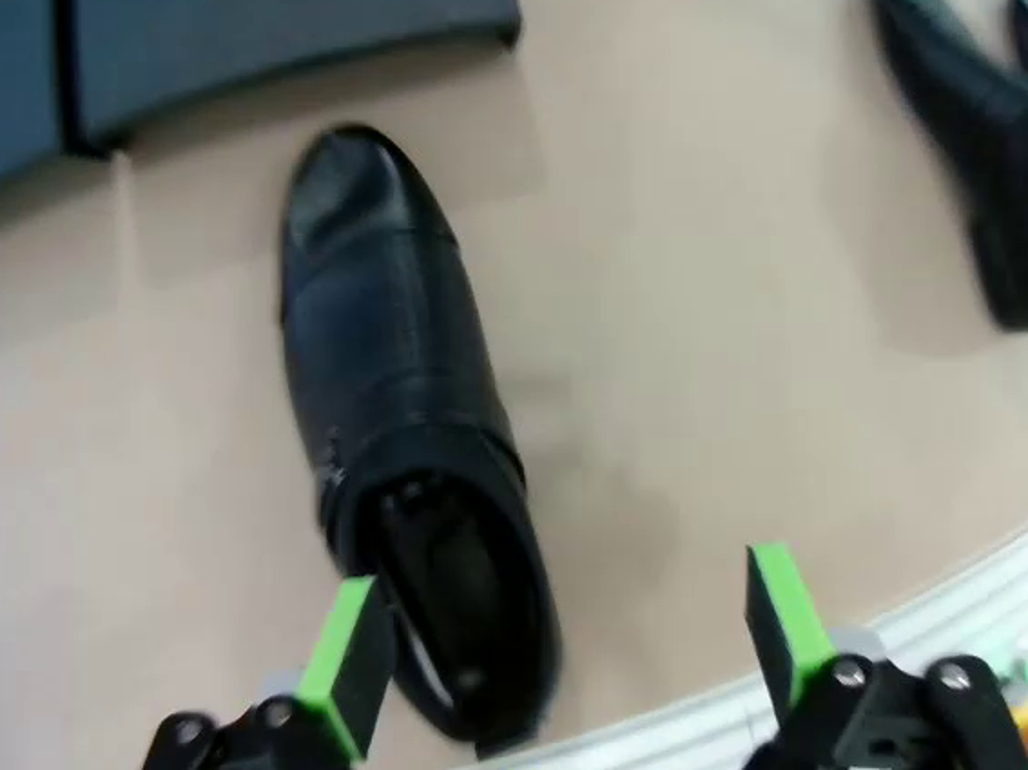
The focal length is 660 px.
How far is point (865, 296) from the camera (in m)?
0.345
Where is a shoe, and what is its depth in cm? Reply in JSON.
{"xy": [401, 417], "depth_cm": 22.1}
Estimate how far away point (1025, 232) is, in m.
0.297
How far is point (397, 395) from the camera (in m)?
0.230
